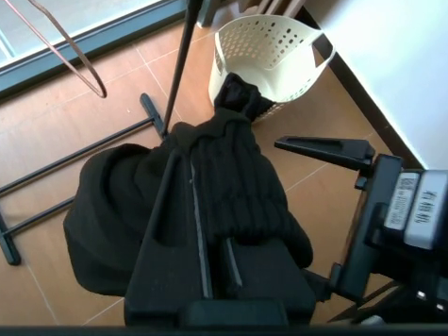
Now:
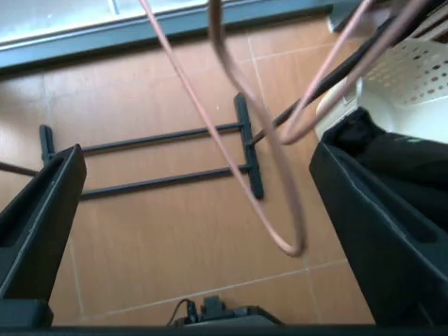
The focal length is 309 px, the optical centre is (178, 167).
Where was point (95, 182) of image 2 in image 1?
[38, 207]
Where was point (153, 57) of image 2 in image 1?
[60, 84]
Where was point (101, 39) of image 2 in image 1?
[6, 80]
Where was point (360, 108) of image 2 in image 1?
[230, 73]
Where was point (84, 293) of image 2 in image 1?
[57, 309]
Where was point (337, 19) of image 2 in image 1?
[202, 16]
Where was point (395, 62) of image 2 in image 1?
[250, 36]
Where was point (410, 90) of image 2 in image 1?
[270, 54]
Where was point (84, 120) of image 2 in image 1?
[11, 155]
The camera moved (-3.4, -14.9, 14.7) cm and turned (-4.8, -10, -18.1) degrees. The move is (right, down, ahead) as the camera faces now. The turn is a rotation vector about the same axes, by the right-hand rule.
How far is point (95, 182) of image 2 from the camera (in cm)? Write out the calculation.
Same point in image 1: (38, 207)
Lens distortion: small
Corrected for the turn = (38, 207) rotated by (4.8, 10, 18.1) degrees = (97, 145)
Shift in y = 145 − 182 = -37 px
Pixels from centre = 145 − 167 = -22 px
Depth = (focal length × move down − pixels from centre × move ahead) / shift = (309 × (-14.9) − (-22) × 14.7) / (-37) = (-4604.1 − (-323.4)) / (-37) = -4280.7 / (-37) = 115.7 cm
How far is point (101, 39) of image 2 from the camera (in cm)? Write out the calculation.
Same point in image 1: (6, 80)
Lens distortion: small
Corrected for the turn = (6, 80) rotated by (4.8, 10, 18.1) degrees = (103, 19)
Shift in y = 19 − 39 = -20 px
Pixels from centre = 19 − 167 = -148 px
Depth = (focal length × move down − pixels from centre × move ahead) / shift = (309 × (-14.9) − (-148) × 14.7) / (-20) = (-4604.1 − (-2175.6)) / (-20) = -2428.5 / (-20) = 121.4 cm
